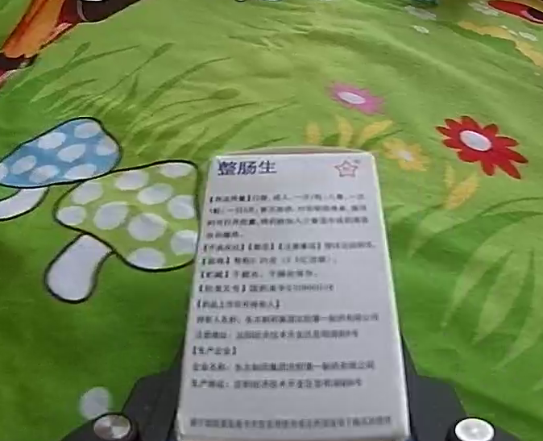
i need the depth for pixel (x=379, y=211)
Report lengths in meters. Reply in plain English.
Answer: 0.102 m.
Looking at this photo, what's the depth of pixel (x=449, y=334)? Report lengths in meters. Reply in plain English.
Answer: About 0.137 m.
Next: pixel (x=266, y=275) or pixel (x=383, y=122), which is closer to the camera? Reply in plain English.
Answer: Pixel (x=266, y=275) is closer.
Distance of pixel (x=420, y=438) from the lens? Report lengths in meters. Reply in plain English.
Answer: Estimated at 0.075 m.
Say the depth of pixel (x=199, y=36). Report lengths in meters. Reply in plain English.
Answer: Approximately 0.247 m.
camera to pixel (x=390, y=137) distance pls
Report lengths in meters. Reply in plain English.
Answer: Close to 0.194 m.
Estimate how far pixel (x=420, y=438) lies from pixel (x=383, y=122) in the physical scene. Report lengths in meters. Reply in plain English.
Answer: Somewhere around 0.149 m.
